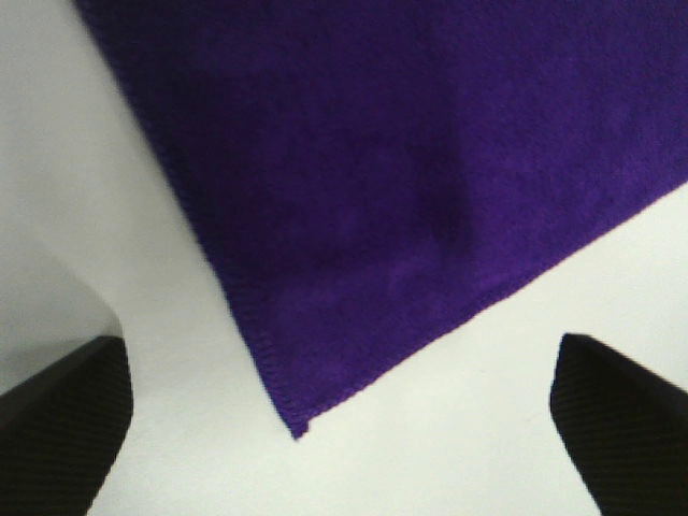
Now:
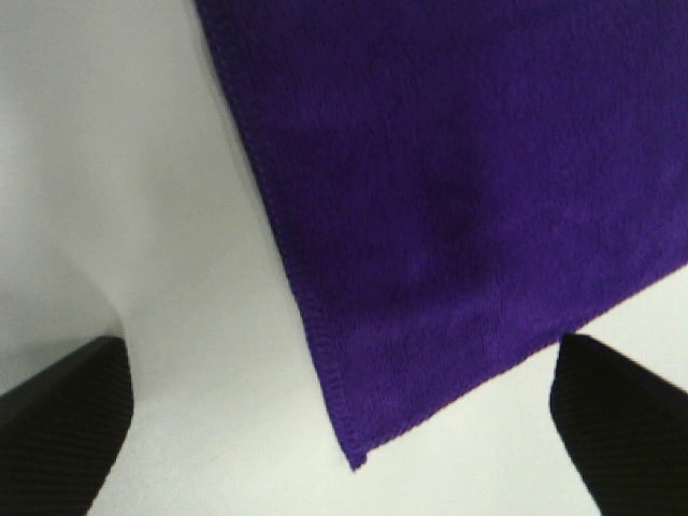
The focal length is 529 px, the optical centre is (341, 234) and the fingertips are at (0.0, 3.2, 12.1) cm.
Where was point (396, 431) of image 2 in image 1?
[338, 397]
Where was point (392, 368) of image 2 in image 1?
[329, 332]
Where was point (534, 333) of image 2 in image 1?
[481, 290]
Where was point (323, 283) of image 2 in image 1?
[240, 247]
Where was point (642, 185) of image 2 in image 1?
[588, 130]
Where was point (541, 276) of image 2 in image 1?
[484, 231]
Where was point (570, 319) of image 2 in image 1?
[518, 274]
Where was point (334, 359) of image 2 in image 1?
[263, 327]
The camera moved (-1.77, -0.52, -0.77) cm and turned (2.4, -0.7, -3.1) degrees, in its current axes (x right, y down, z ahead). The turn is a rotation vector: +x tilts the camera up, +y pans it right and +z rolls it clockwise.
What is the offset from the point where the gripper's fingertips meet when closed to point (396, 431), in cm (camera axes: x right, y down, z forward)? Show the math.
Same point in image 1: (338, 397)
Lens distortion: small
With the camera's turn undone = (338, 397) rotated by (-2.4, 0.7, 3.1) degrees = (335, 421)
Shift in x = 335 - 396 = -61 px
Pixels from centre = 335 - 341 = -6 px
Depth = (focal length · move right - pixels from centre · move ahead) / shift = (529 · (-1.77) - (-6) · (-0.77)) / (-61) = (-936.33 - 4.62) / (-61) = -940.95 / (-61) = 15.4 cm
Right of the camera = (x - centre x) · depth / focal length = (396 - 341) · 15.4 / 529 = 1.6 cm
Down from the camera = (y - centre y) · depth / focal length = (431 - 234) · 15.4 / 529 = 5.7 cm
From the fingertips = (right, down, depth) - fingertips = (1.6, 5.7, 15.4) - (0.0, 3.2, 12.1) = (1.6, 2.5, 3.3) cm
Would the fingertips close on that exact spot? no
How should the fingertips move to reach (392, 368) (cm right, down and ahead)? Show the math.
Same point in image 1: (329, 332)
Lens distortion: small
With the camera's turn undone = (329, 332) rotated by (-2.4, 0.7, 3.1) degrees = (329, 354)
Shift in x = 329 - 392 = -63 px
Pixels from centre = 329 - 341 = -12 px
Depth = (focal length · move right - pixels from centre · move ahead) / shift = (529 · (-1.77) - (-12) · (-0.77)) / (-63) = (-936.33 - 9.24) / (-63) = -945.57 / (-63) = 15.0 cm
Right of the camera = (x - centre x) · depth / focal length = (392 - 341) · 15.0 / 529 = 1.4 cm
Down from the camera = (y - centre y) · depth / focal length = (368 - 234) · 15.0 / 529 = 3.8 cm
From the fingertips = (right, down, depth) - fingertips = (1.4, 3.8, 15.0) - (0.0, 3.2, 12.1) = (1.4, 0.6, 2.9) cm
Would the fingertips close on that exact spot? no
